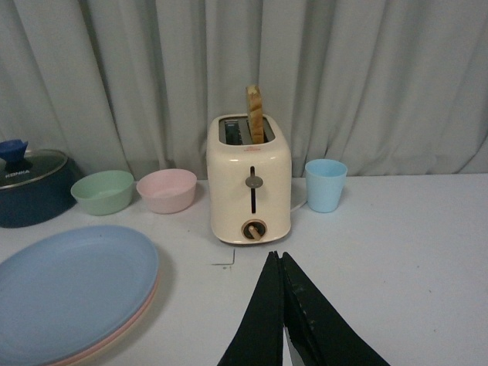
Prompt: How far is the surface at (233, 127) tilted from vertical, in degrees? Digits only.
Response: 87

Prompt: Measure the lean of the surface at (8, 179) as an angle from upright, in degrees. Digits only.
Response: 84

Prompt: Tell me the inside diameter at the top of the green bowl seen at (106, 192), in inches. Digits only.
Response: 4

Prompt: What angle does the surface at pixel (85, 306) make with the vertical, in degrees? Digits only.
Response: 87

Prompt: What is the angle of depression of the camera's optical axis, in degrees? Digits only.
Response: 29

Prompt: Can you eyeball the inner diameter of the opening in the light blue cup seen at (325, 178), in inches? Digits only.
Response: 3

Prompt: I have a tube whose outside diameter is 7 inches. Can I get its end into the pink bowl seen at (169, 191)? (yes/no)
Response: No.

